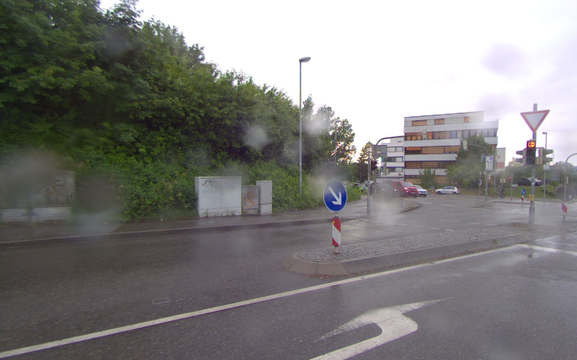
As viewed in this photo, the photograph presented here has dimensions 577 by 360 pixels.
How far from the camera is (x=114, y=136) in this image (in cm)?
1307

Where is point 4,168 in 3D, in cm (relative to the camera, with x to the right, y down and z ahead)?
(-836, -32, 971)

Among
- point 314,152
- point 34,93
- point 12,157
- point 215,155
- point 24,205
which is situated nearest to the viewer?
point 24,205

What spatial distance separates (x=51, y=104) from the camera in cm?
1215

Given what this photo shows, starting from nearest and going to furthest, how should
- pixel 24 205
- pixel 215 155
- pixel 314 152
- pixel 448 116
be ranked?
1. pixel 24 205
2. pixel 215 155
3. pixel 314 152
4. pixel 448 116

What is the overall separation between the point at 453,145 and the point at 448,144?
1.04 m

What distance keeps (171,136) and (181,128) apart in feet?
1.84

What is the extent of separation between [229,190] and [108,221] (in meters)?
4.39

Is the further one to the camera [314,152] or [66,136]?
[314,152]

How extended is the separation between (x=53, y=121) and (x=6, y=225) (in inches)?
169

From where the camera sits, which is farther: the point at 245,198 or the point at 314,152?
the point at 314,152

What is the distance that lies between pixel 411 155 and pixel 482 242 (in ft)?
234

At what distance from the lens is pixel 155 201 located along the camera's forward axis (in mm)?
11853

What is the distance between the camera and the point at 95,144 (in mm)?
12975

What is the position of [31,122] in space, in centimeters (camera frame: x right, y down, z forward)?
(-897, -193, 1148)

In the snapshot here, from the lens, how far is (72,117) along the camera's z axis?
1328 centimetres

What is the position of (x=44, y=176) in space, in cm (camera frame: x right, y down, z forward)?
(-760, -9, 1027)

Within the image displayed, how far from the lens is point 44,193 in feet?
33.6

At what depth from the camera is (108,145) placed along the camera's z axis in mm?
13082

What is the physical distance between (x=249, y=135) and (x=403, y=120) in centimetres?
6580

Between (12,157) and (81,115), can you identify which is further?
(81,115)

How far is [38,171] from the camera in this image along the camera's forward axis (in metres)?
10.1

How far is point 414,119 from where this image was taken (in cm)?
7425
